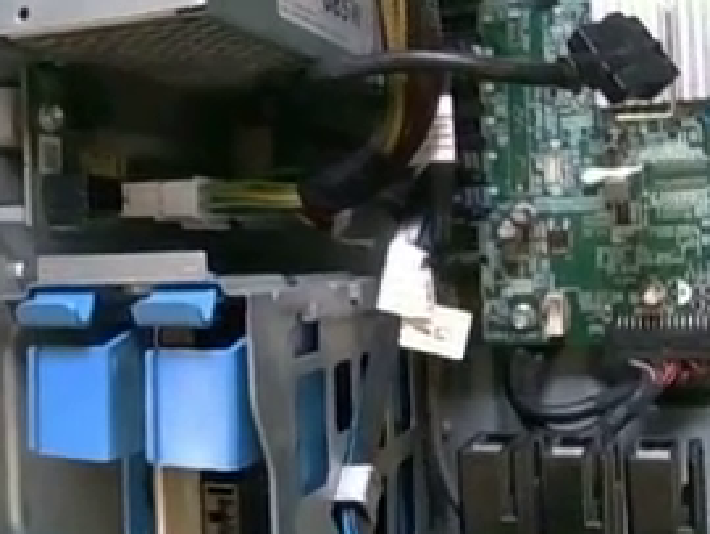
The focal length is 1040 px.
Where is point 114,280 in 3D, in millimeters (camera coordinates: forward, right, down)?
(231, -55, 3)

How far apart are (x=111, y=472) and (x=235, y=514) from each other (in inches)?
2.90

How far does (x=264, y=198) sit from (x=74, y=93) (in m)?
0.061

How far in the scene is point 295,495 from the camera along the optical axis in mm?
245

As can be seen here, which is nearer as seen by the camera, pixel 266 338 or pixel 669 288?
pixel 266 338

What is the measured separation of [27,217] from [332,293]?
0.081 metres

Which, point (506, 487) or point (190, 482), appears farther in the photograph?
point (506, 487)

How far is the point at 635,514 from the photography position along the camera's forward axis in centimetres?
26.1

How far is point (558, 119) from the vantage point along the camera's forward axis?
0.337 meters

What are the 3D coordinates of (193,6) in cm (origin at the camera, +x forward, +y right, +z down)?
(21.4, -3.4, -5.5)

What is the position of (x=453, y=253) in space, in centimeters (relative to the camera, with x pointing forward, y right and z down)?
(33.9, 3.1, -0.4)

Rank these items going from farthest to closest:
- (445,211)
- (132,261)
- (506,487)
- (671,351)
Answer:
(671,351)
(445,211)
(506,487)
(132,261)

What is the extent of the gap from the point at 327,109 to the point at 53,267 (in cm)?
12.9

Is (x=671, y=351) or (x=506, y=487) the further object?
(x=671, y=351)

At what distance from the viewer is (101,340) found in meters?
0.237

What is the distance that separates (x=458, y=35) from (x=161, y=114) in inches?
4.04

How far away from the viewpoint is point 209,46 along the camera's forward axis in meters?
0.247

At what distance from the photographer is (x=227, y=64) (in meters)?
0.269

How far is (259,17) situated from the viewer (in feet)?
0.787

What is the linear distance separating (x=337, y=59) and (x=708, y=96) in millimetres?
117

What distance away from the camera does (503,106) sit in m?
0.341

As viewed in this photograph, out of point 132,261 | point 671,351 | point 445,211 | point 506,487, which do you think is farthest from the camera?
point 671,351

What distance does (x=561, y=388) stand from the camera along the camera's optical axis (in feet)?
1.144
